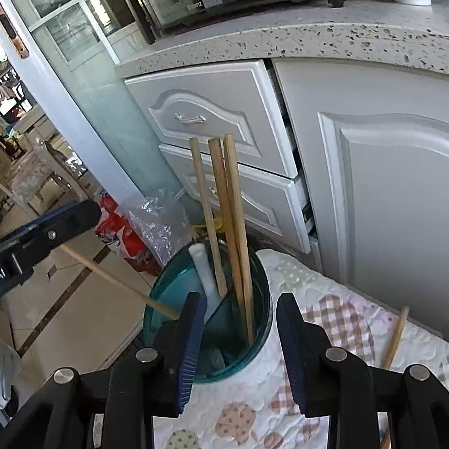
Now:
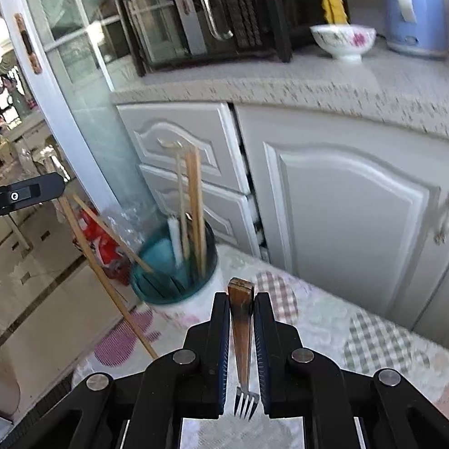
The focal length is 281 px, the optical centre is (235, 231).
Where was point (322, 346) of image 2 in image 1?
hidden
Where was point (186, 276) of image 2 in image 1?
[224, 319]
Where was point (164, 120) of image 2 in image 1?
[182, 90]
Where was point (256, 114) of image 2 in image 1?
[306, 74]
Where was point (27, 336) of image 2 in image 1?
[55, 334]
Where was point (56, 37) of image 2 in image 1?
[43, 14]
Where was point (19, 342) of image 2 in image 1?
[48, 342]
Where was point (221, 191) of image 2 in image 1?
[261, 175]
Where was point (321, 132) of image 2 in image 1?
[404, 99]
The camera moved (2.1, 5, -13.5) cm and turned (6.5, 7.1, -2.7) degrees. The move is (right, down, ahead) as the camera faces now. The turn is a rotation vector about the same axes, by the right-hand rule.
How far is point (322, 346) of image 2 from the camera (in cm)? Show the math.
Same point in image 1: hidden, so can't triangulate
Estimated depth ≈ 34.1 cm
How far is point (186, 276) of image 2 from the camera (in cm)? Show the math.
Same point in image 1: (224, 319)
Lens distortion: small
With the camera's turn undone = (224, 319) rotated by (-6.5, -7.1, 2.7) degrees = (182, 355)
Disparity in y = 355 − 276 = 79 px
Pixels from centre = 355 − 231 = 124 px
Depth = (focal length × move down − pixels from centre × move ahead) ÷ disparity = (281 × 5 − 124 × (-13.5)) ÷ 79 = (1405 − (-1674)) ÷ 79 = 3079 ÷ 79 = 39.0 cm
